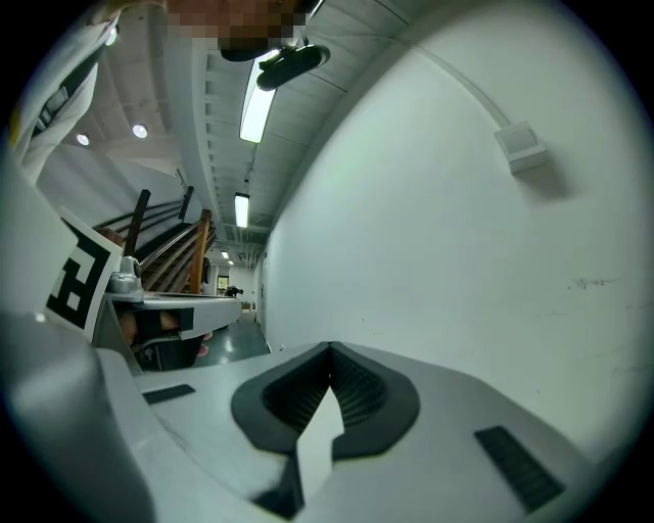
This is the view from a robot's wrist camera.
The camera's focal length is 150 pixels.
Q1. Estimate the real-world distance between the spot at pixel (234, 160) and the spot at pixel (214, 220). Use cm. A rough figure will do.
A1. It comes to 162 cm.

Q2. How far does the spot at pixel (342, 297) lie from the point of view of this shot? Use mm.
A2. 658 mm or so.

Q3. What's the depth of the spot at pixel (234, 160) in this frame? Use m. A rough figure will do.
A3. Around 1.58 m.

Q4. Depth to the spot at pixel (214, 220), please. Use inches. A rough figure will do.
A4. It's about 105 in away.

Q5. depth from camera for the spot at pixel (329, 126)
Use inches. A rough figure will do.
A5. It's 41 in away.

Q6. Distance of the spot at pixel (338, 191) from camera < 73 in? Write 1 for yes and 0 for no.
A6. 1

